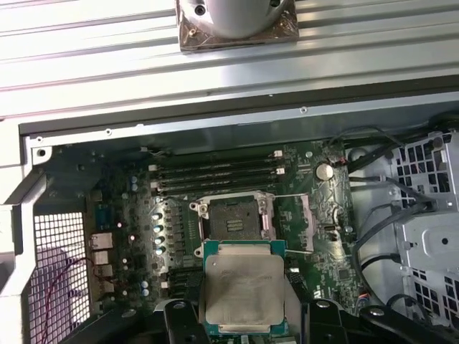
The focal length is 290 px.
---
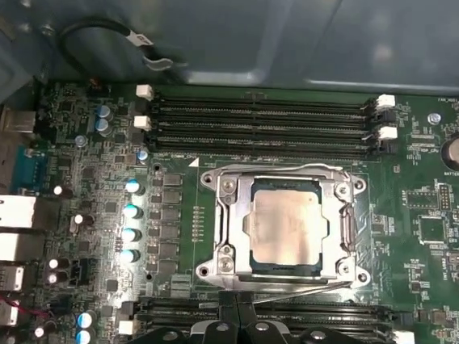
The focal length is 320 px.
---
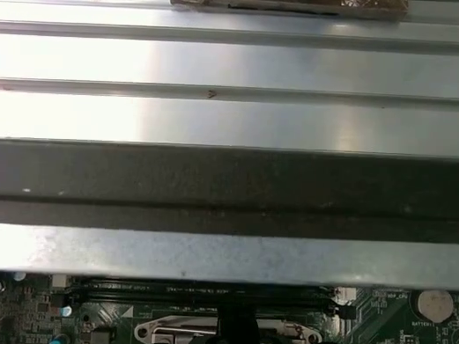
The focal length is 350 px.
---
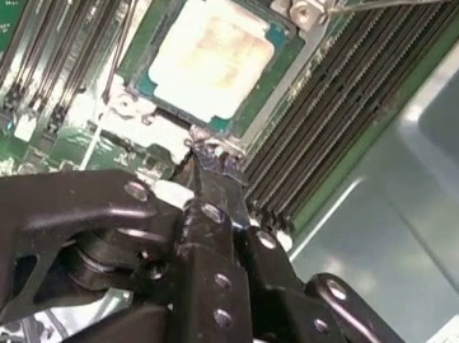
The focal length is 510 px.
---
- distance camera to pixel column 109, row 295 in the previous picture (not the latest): 7.3 in.
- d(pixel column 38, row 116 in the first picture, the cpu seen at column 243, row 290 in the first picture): 14.6 in.
